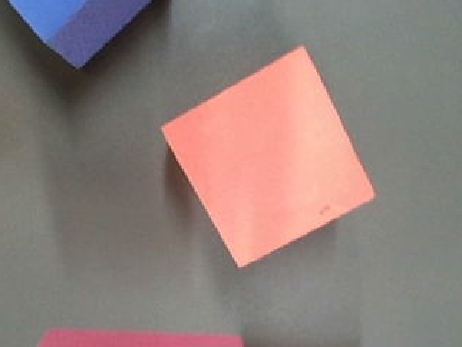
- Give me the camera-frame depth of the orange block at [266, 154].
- ~20.7 cm.
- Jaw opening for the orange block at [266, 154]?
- ~5.8 cm.
